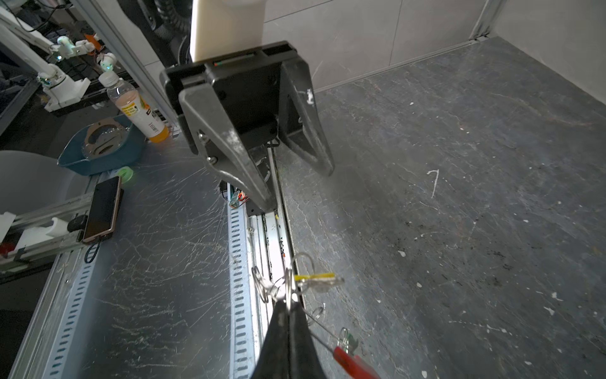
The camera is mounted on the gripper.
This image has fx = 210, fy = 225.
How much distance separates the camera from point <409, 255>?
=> approx. 15 inches
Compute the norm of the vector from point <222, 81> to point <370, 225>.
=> approx. 15 inches
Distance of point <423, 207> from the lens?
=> approx. 16 inches
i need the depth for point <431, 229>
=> approx. 16 inches
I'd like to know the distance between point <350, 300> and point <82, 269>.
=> approx. 24 inches
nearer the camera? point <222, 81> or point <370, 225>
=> point <222, 81>
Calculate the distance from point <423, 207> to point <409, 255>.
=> approx. 4 inches
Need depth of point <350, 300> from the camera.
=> approx. 14 inches
